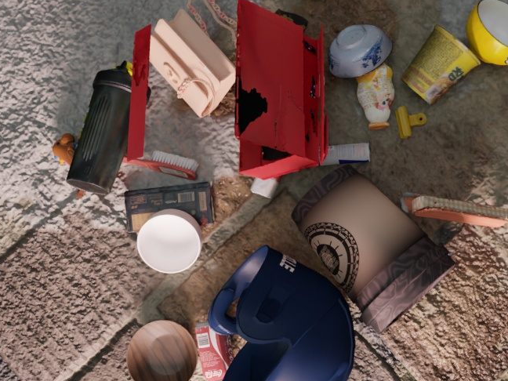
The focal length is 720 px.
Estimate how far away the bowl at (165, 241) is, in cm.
119.1
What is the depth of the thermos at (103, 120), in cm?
119.4
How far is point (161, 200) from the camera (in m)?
1.216
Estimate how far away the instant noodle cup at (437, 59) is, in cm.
118.6
